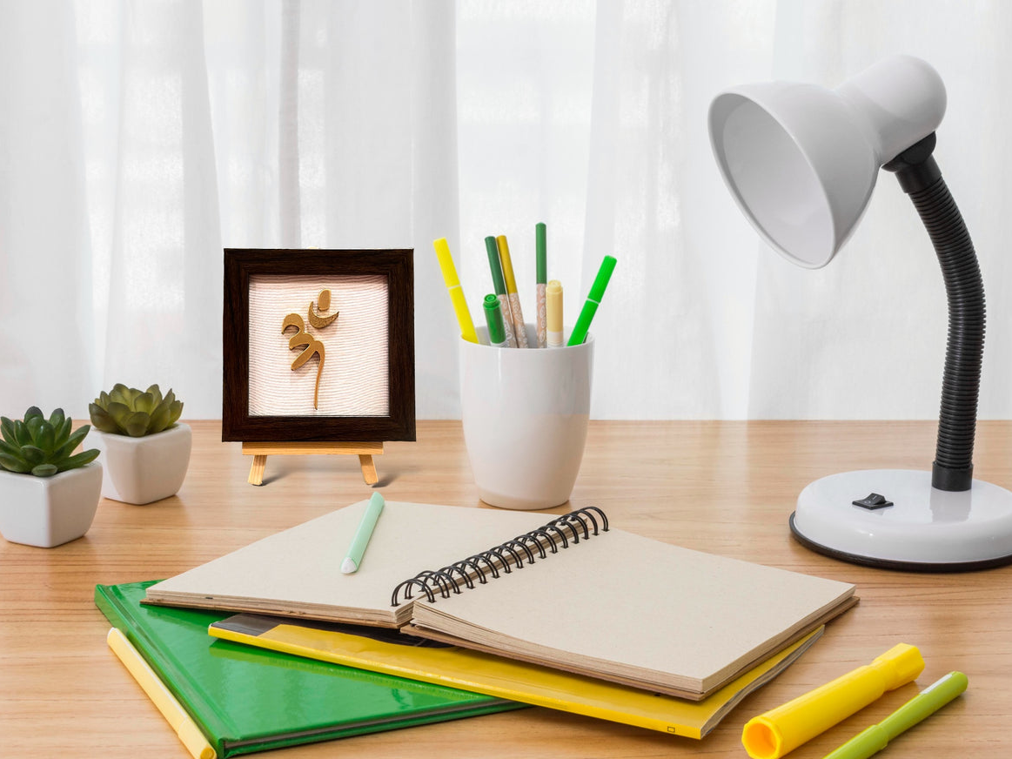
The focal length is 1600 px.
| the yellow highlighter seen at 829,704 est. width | 0.019 m. |
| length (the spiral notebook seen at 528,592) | 0.376 m. |
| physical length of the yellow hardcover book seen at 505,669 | 0.291 m. |
